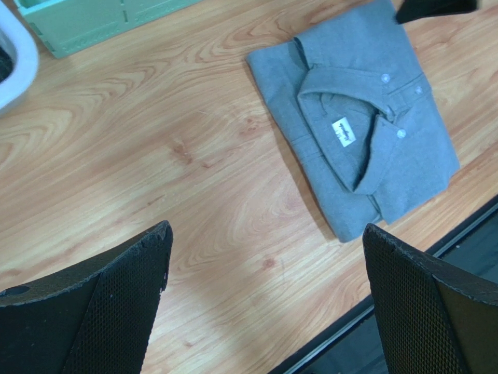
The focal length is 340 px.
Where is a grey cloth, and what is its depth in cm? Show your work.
Pixel: (377, 157)
Opposite edges: (316, 26), (403, 215)
Size in pixels = sqrt((403 - 316)^2 + (215 - 26)^2) = 208 px
True size ≈ 26.5 cm
Depth = focal length * true size / size in pixels = 340 * 26.5 / 208 = 43.3 cm
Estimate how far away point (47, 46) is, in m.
0.330
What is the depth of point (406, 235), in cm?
47.7
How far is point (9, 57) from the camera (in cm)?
29.1
